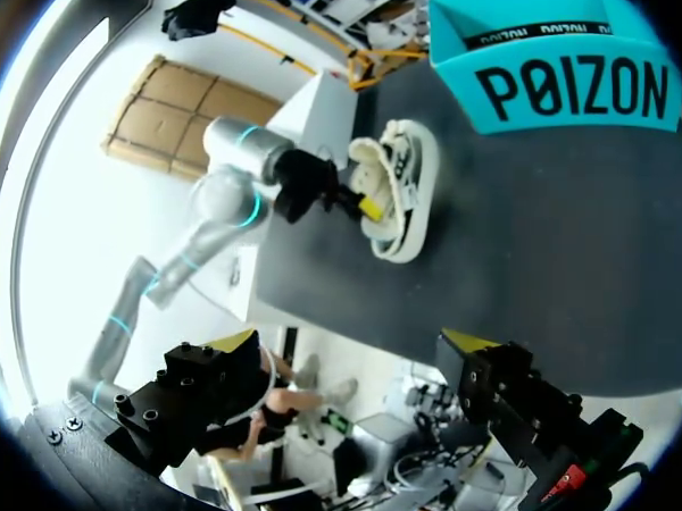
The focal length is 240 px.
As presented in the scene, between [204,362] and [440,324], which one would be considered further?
[440,324]

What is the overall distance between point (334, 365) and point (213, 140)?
148.2 centimetres

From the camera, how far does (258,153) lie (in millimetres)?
360

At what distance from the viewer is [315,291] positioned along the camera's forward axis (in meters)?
0.550

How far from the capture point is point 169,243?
1.276 meters

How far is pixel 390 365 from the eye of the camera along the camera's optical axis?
1176 millimetres

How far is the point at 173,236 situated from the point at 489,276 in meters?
1.646

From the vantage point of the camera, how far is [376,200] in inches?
14.69

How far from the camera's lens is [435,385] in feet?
2.727

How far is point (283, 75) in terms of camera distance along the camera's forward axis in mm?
1657

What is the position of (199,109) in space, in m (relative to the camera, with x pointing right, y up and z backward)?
(-0.967, 0.973, -1.197)

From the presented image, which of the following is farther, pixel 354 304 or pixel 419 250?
pixel 354 304

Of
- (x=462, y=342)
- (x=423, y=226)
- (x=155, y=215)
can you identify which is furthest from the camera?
(x=155, y=215)

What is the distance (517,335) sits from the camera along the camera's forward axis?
22.0 cm

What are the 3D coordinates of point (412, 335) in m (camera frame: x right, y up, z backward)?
(0.106, -0.121, -0.338)

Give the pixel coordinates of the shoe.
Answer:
[404, 190]

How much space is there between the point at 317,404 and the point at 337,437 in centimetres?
39.7

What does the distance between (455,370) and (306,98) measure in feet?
2.609
